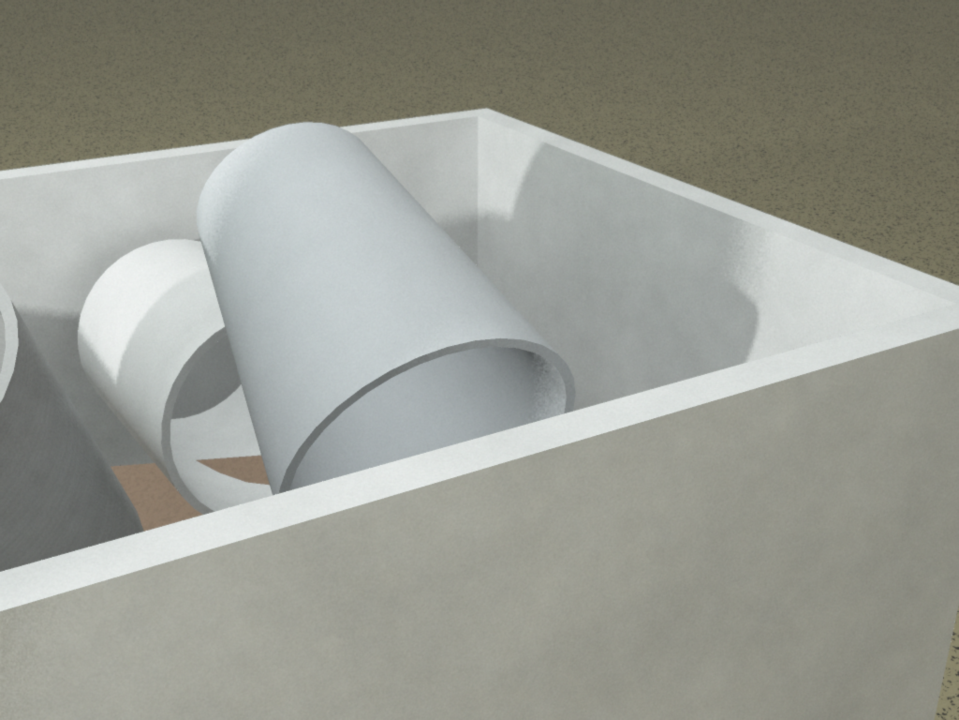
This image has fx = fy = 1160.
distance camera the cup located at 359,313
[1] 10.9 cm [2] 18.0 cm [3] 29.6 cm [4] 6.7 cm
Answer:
3
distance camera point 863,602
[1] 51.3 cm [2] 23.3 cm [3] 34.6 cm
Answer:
3
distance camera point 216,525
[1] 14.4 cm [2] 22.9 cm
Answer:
2
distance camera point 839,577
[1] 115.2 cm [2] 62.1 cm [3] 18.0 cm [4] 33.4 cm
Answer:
4
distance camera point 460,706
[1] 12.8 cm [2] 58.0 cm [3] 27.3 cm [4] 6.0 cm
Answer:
3
